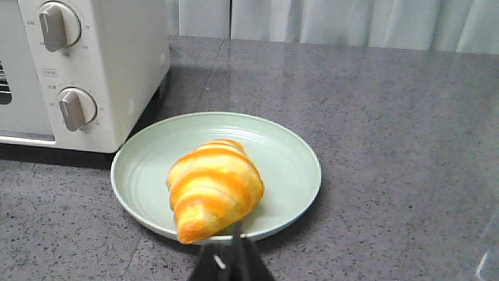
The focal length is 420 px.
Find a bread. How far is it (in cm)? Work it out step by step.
Pixel: (215, 185)
Edge pixels: (172, 210), (253, 163)
Size in the image = √((253 - 172)² + (210 - 163)²) = 94 px
Physical size ≈ 7.7 cm
Distance = focal length × physical size / size in the image = 420 × 7.7 / 94 = 34.4 cm
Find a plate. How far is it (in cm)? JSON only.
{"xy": [287, 164], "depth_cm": 43.2}
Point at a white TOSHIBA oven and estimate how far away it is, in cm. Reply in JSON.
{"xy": [58, 44], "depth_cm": 34.1}
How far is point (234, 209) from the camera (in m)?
0.330
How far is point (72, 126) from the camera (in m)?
0.379
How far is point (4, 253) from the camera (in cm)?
34.5
